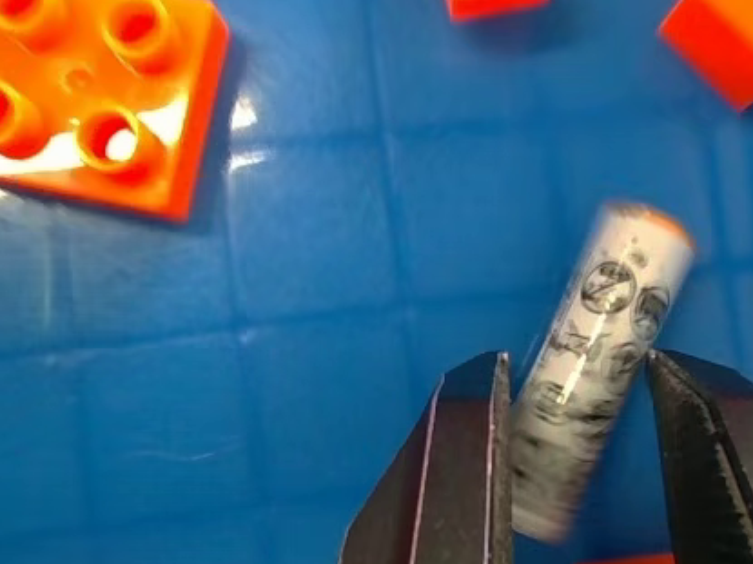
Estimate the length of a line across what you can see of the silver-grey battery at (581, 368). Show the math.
Physical size ≈ 1.4 cm
Opposite edges: (541, 351), (628, 389)
Apparent size = √((628 - 541)² + (389 - 351)²) = 95 px
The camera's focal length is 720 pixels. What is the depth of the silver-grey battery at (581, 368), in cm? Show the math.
Depth = focal length · physical size / apparent size = 720 · 1.4 / 95 = 10.6 cm
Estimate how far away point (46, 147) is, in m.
0.102
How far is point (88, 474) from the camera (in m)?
0.108
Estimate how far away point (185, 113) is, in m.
0.104
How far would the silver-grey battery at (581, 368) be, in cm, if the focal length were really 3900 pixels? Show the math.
Depth = focal length · physical size / apparent size = 3900 · 1.4 / 95 = 57.5 cm
